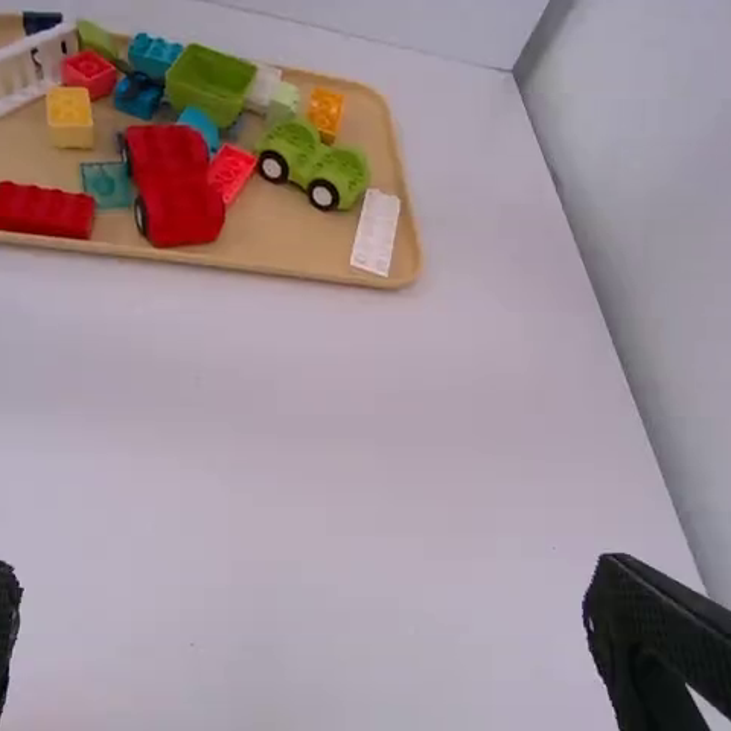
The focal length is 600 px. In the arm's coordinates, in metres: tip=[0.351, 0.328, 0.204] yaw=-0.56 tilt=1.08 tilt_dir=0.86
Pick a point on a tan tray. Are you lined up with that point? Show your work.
Tan tray: at (276, 235)
Going straight down, the gripper lands at: (180, 721)
Offset right in the picture ≈ 0.037 m
Offset up in the picture ≈ 0.333 m
Picture right, in the arm's axes = (cos(yaw), sin(yaw)) = (cos(-0.56), sin(-0.56)) = (0.847, -0.531)
Picture up, in the arm's axes = (-sin(yaw), cos(yaw)) = (0.531, 0.847)
Move = offset right * picture right + offset up * picture up = 0.037 * (0.847, -0.531) + 0.333 * (0.531, 0.847) = (0.208, 0.262) m
New position = tip + move = (0.351, 0.328) + (0.208, 0.262) = (0.559, 0.590) m
Distance to move = sqrt(0.208^2 + 0.262^2) = 0.335 m
Lined up (within 0.02 m)? 0.335 >= 0.02, so no
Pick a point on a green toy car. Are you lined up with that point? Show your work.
Green toy car: at (329, 174)
Going straight down, the gripper lands at: (180, 721)
Offset right in the picture ≈ 0.073 m
Offset up in the picture ≈ 0.384 m
Picture right, in the arm's axes = (cos(yaw), sin(yaw)) = (cos(-0.56), sin(-0.56)) = (0.847, -0.531)
Picture up, in the arm's axes = (-sin(yaw), cos(yaw)) = (0.531, 0.847)
Move = offset right * picture right + offset up * picture up = 0.073 * (0.847, -0.531) + 0.384 * (0.531, 0.847) = (0.266, 0.286) m
New position = tip + move = (0.351, 0.328) + (0.266, 0.286) = (0.617, 0.614) m
Distance to move = sqrt(0.266^2 + 0.286^2) = 0.391 m
Lined up (within 0.02 m)? 0.391 >= 0.02, so no
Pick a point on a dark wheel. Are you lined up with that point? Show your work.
Dark wheel: at (273, 166)
Going straight down, the gripper lands at: (180, 721)
Offset right in the picture ≈ 0.029 m
Offset up in the picture ≈ 0.396 m
Picture right, in the arm's axes = (cos(yaw), sin(yaw)) = (cos(-0.56), sin(-0.56)) = (0.847, -0.531)
Picture up, in the arm's axes = (-sin(yaw), cos(yaw)) = (0.531, 0.847)
Move = offset right * picture right + offset up * picture up = 0.029 * (0.847, -0.531) + 0.396 * (0.531, 0.847) = (0.235, 0.320) m
New position = tip + move = (0.351, 0.328) + (0.235, 0.320) = (0.586, 0.648) m
Distance to move = sqrt(0.235^2 + 0.320^2) = 0.397 m
Lined up (within 0.02 m)? 0.397 >= 0.02, so no
